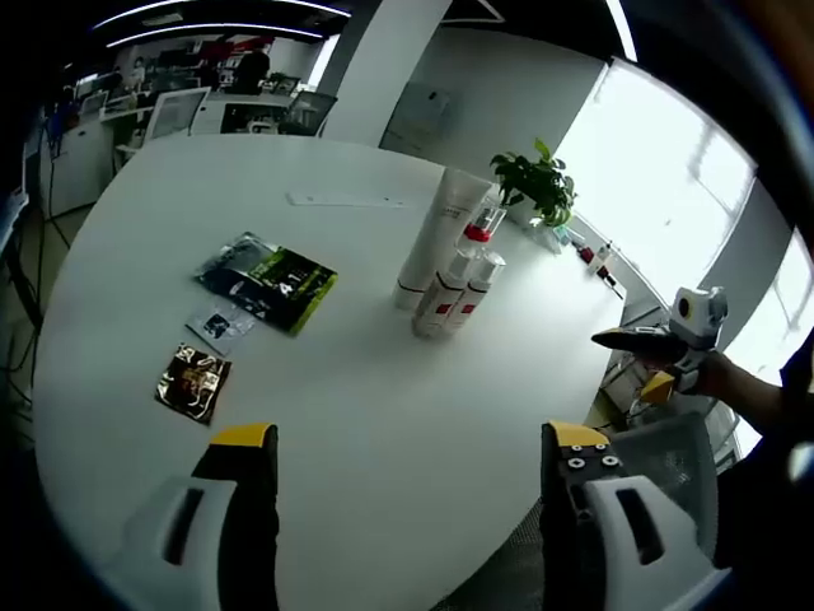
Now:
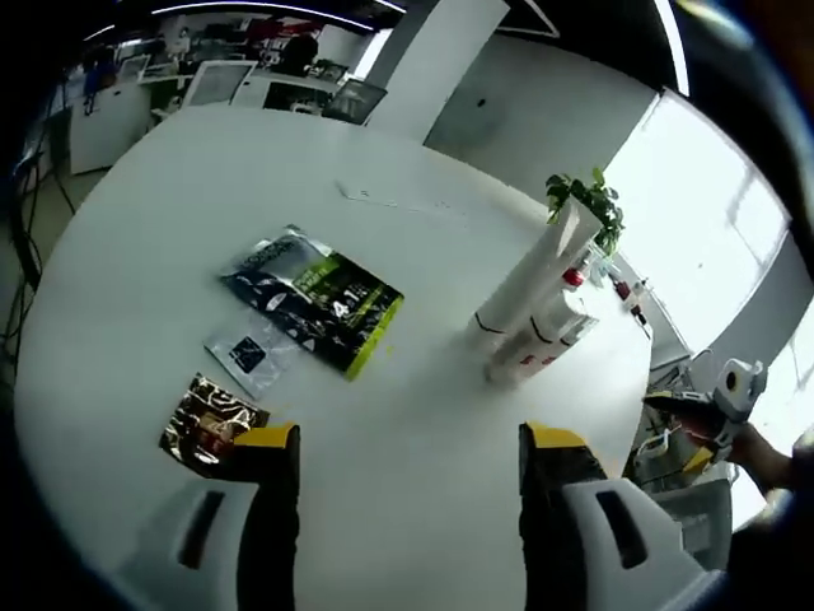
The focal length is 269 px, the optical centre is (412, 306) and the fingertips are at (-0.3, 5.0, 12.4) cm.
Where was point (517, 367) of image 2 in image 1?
[435, 315]
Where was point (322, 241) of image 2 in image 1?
[272, 241]
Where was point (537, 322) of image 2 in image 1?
[441, 274]
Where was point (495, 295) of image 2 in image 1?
[409, 260]
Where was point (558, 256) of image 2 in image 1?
[451, 216]
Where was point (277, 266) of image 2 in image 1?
[236, 263]
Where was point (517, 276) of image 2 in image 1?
[422, 239]
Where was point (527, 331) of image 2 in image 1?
[435, 283]
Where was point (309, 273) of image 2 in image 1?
[261, 265]
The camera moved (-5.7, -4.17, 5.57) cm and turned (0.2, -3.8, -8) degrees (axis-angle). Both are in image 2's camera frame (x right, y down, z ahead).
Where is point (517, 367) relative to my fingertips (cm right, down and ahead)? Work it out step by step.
In image 1: (435, 315)
Lens distortion: too large to triangulate
Depth ≈ 24.4 cm
Right of the camera ≈ 10.2 cm
Down from the camera ≈ 6.0 cm
From the fingertips = (right, down, depth) − fingertips = (10.2, 6.0, 24.4) − (-0.3, 5.0, 12.4) = (10.5, 1.0, 12.0) cm
If I closed now, would that point be between the fingertips? no
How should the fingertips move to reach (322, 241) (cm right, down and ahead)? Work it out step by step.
In image 1: (272, 241)
Lens distortion: too large to triangulate
Depth ≈ 29.3 cm
Right of the camera ≈ -10.4 cm
Down from the camera ≈ -7.5 cm
From the fingertips = (right, down, depth) − fingertips = (-10.4, -7.5, 29.3) − (-0.3, 5.0, 12.4) = (-10.1, -12.5, 16.9) cm
If I closed now, would that point be between the fingertips? no
